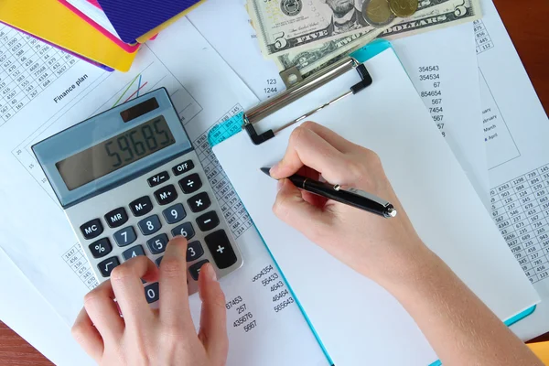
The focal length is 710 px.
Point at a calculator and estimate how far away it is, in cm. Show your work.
Location: (136, 190)
Opposite edges: (72, 126), (224, 274)
Apparent span = √((224 − 72)² + (274 − 126)²) = 212 px
True span ≈ 15.7 cm
Depth = focal length × true span ÷ apparent span = 710 × 15.7 ÷ 212 = 52.6 cm
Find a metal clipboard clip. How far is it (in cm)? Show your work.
Location: (301, 92)
Opposite edges: (242, 127), (362, 64)
Apparent span = √((362 − 242)² + (127 − 64)²) = 136 px
True span ≈ 10.4 cm
Depth = focal length × true span ÷ apparent span = 710 × 10.4 ÷ 136 = 54.3 cm
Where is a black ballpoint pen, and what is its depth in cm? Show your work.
Location: (342, 195)
Opposite edges: (261, 168), (395, 211)
Apparent span = √((395 − 261)² + (211 − 168)²) = 141 px
True span ≈ 9.2 cm
Depth = focal length × true span ÷ apparent span = 710 × 9.2 ÷ 141 = 46.3 cm
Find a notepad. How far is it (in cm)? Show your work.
Location: (425, 203)
Opposite edges: (320, 91), (435, 360)
Apparent span = √((435 − 320)² + (360 − 91)²) = 293 px
True span ≈ 22.4 cm
Depth = focal length × true span ÷ apparent span = 710 × 22.4 ÷ 293 = 54.3 cm
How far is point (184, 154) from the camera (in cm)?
53.3
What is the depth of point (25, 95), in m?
0.541
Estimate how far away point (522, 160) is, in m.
0.565
